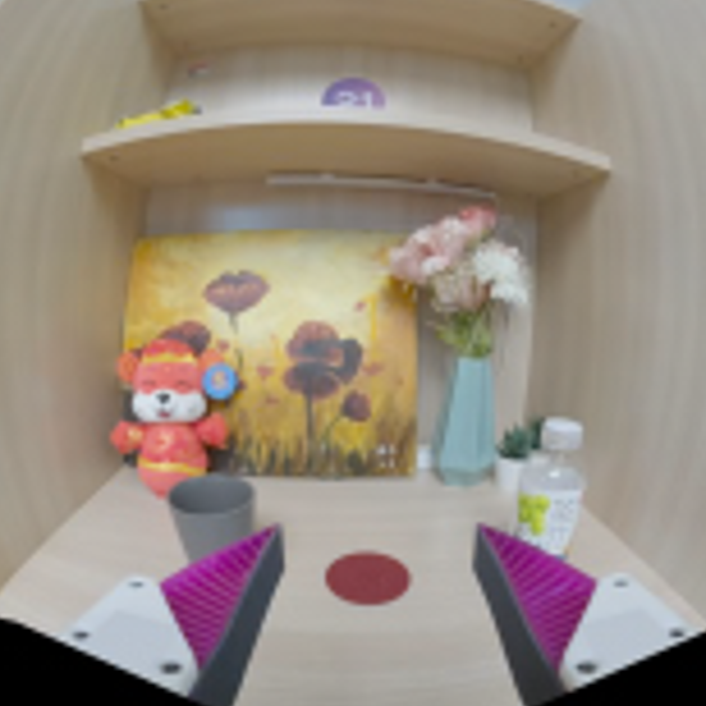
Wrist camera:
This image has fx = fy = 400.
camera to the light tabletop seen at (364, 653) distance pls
around 26.4 cm

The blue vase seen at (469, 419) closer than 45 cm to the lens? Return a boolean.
false

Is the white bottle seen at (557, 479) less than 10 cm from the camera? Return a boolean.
false

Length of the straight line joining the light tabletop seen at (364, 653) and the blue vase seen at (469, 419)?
around 37.5 cm

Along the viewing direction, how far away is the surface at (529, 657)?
around 7.0 cm

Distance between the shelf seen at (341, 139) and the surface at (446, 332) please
around 31.6 cm

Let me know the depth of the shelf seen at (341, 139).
around 48.4 cm

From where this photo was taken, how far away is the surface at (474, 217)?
around 50.2 cm

